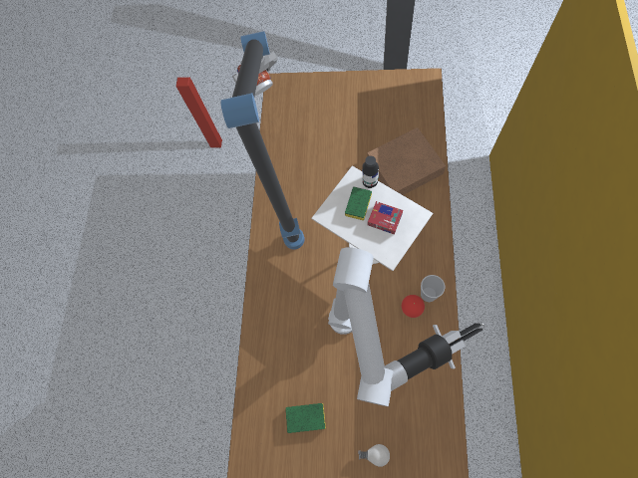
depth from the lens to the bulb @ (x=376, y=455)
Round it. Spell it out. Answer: One hundred thirty-four centimetres
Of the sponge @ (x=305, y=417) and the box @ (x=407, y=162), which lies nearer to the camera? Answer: The sponge
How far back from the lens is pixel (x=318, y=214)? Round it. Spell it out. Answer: One hundred forty-one centimetres
